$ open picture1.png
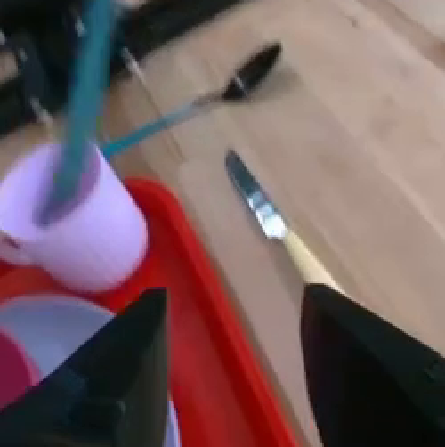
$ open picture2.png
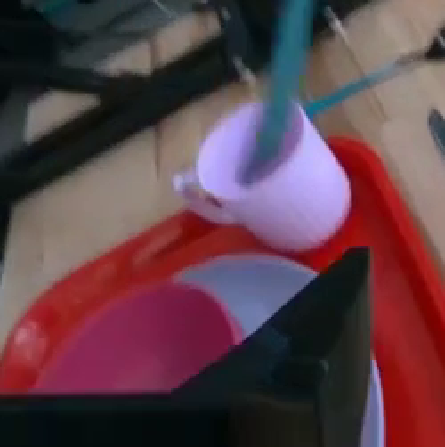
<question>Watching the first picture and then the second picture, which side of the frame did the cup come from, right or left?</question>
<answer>Left</answer>
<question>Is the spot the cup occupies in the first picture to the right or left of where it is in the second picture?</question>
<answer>Left</answer>
